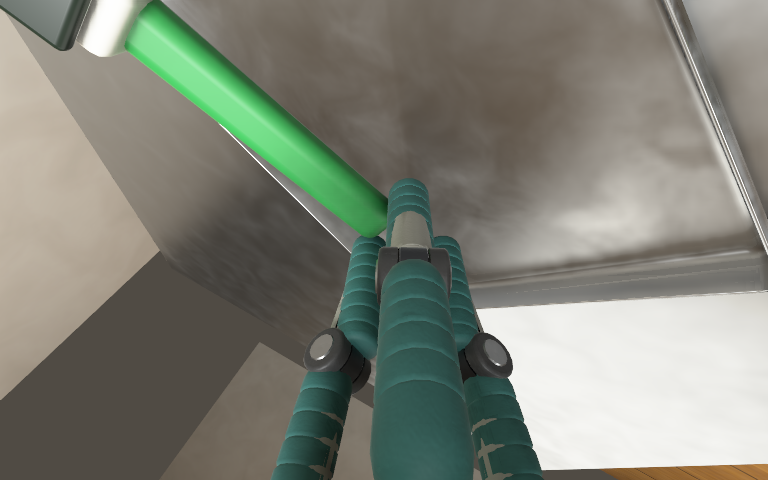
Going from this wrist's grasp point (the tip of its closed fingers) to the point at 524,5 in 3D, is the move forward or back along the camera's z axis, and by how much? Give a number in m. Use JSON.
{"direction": "forward", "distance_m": 0.074}

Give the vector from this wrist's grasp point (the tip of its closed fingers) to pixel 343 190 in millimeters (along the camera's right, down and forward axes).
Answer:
(-21, -20, -10)

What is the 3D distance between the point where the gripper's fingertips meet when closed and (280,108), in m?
0.061

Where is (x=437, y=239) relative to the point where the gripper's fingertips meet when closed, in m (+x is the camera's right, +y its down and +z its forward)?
(0.012, -0.004, 0.007)

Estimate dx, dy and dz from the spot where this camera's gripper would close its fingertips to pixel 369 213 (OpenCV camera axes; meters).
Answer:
(-0.013, -0.013, -0.005)

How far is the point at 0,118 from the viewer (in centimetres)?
134.3

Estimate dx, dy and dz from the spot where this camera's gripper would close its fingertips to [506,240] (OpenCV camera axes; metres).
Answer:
(0.105, -0.003, 0.213)

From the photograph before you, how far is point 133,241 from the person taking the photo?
223.5cm

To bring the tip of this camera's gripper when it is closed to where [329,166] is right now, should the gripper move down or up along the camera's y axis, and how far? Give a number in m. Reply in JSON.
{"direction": "up", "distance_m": 0.027}

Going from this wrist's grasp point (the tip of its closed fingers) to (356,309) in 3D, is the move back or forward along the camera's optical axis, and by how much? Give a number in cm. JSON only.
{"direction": "back", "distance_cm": 2.0}

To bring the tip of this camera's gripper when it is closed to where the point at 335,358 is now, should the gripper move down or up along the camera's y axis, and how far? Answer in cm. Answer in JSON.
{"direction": "down", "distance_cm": 2.8}

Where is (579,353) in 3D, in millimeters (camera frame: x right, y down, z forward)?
(225, 131, 428)

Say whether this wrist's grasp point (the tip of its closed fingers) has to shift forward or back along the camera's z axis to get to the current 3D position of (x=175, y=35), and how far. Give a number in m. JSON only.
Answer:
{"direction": "back", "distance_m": 0.034}

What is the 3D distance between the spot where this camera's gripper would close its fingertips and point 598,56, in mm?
170

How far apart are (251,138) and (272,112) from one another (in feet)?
0.034

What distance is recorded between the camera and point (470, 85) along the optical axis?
0.825ft

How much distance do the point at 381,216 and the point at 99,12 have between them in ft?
0.294

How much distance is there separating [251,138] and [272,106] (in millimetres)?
11

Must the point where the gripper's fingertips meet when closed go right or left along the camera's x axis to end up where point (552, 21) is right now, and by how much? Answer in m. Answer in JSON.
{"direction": "right", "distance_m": 0.084}

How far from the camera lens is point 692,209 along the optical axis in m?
0.244
